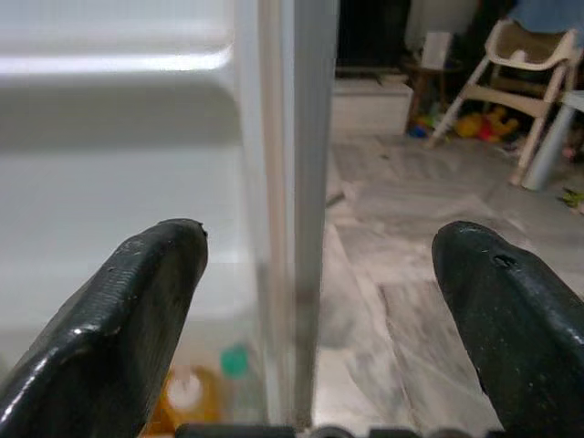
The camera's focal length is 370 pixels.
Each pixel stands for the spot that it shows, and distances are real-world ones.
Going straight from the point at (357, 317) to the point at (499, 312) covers 106.3 centimeters.
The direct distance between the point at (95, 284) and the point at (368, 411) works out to 96.3 centimeters.
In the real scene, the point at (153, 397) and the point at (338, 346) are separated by 99.9 centimeters, point to point.
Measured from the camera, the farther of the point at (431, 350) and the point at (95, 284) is the point at (431, 350).
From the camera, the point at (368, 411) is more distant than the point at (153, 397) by 81.3 centimeters.
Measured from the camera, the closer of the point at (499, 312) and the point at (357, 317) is the point at (499, 312).
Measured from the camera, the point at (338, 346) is 101.2 centimeters away.
